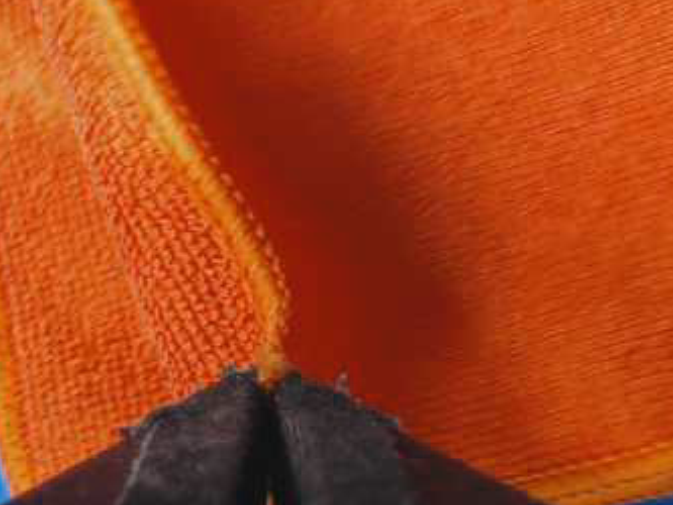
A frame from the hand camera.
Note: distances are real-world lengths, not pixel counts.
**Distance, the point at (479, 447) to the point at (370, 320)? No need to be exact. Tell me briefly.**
approx 3 centimeters

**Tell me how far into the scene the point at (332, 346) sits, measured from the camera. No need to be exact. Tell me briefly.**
It's roughly 21 centimeters from the lens.

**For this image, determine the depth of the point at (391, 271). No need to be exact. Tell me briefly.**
21 centimeters or so.

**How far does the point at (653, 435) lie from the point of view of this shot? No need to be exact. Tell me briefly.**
Somewhere near 19 centimeters.

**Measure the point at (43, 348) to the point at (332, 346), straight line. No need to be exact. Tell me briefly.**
Estimated: 5 centimeters.

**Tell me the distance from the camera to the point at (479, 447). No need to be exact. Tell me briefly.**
It's about 20 centimeters away.

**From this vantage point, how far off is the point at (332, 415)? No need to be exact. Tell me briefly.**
The camera is 13 centimeters from the point at (332, 415).

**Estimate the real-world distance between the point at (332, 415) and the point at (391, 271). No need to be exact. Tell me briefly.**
Estimated: 8 centimeters.

